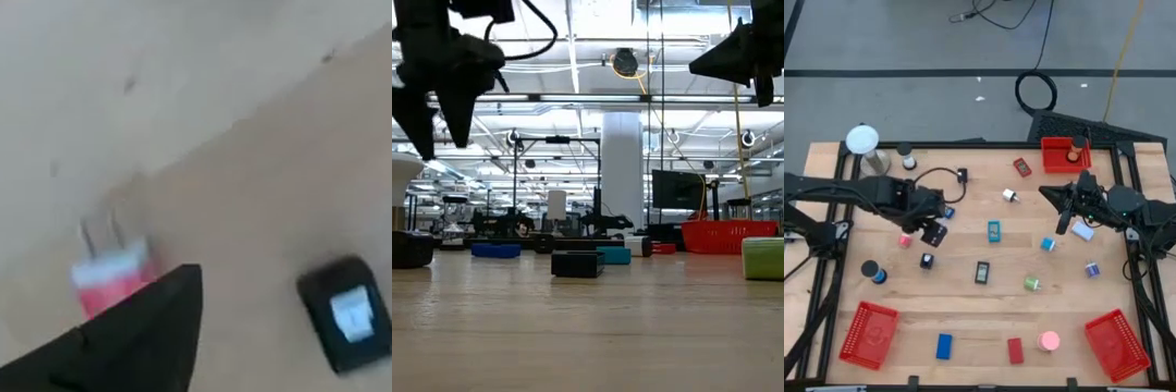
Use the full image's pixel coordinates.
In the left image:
Query: dist the point at <141, 347> to the point at <127, 384> in millimetres?
Result: 6mm
Query: Guess how far the point at <124, 212> is from the lens. Use millimetres.
Result: 226mm
Query: Quick check: how far is the point at <358, 174> from the point at <224, 262> in millimetres?
Result: 71mm
Query: Seen from the camera, which is farther off, the point at <141, 347> or the point at <224, 262>?
Result: the point at <224, 262>
